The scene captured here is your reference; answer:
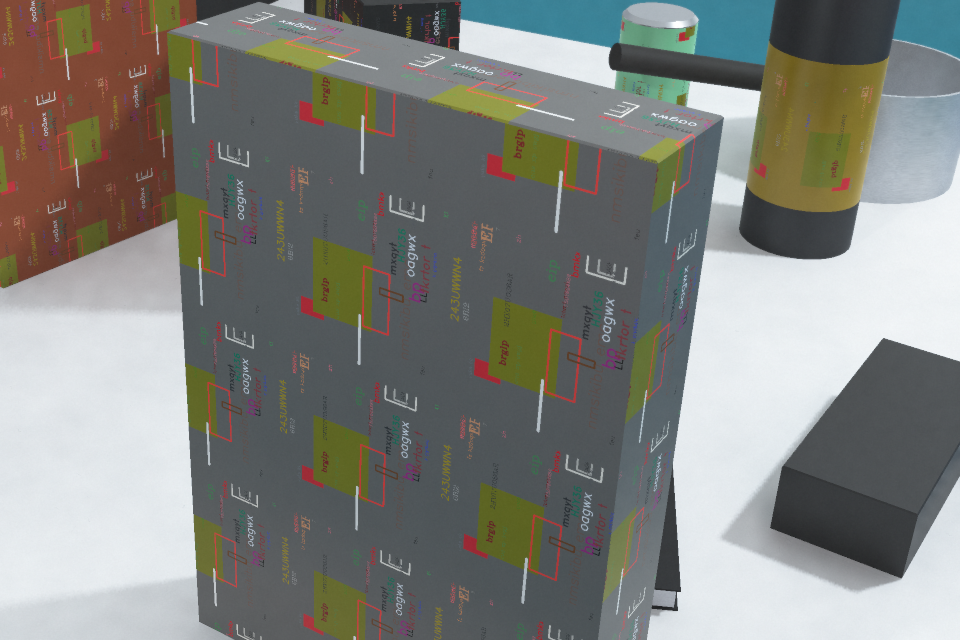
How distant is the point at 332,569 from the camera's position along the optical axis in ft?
1.962

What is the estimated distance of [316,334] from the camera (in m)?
0.547

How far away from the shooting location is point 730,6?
417.5cm

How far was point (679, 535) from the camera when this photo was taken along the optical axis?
748 millimetres

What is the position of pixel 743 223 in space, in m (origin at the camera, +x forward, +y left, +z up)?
(1.090, -0.208, 0.076)

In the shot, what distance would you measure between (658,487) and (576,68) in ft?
3.139

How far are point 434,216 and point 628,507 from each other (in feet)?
0.428

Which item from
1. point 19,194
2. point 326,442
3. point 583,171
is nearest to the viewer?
point 583,171

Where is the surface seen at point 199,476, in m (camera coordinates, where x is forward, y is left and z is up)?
(0.622, 0.126, -0.070)

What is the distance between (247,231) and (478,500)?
0.139 metres

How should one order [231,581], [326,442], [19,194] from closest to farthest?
[326,442] < [231,581] < [19,194]

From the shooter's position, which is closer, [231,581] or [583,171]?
[583,171]

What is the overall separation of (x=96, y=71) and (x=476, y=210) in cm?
55.6

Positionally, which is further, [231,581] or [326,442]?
[231,581]

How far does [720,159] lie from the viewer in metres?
1.236

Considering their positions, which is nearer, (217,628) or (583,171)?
(583,171)

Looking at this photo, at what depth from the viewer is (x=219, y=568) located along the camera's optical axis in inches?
25.22

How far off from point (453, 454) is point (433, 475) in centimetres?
1.6

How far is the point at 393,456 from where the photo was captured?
0.551 m

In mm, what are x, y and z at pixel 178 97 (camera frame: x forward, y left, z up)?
(537, 117, 86)

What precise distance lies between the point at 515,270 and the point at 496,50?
1.031 m

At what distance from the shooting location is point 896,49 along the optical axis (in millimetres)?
1262

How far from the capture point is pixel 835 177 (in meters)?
1.031
